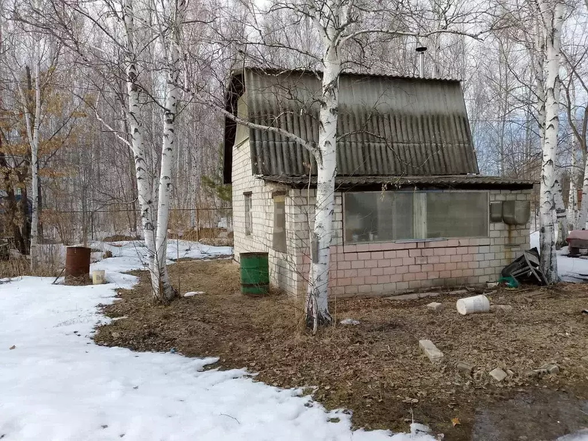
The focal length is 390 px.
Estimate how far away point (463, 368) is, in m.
3.980
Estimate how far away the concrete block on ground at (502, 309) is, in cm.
611.7
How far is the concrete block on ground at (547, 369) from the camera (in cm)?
396.7
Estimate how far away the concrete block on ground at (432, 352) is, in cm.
432.8
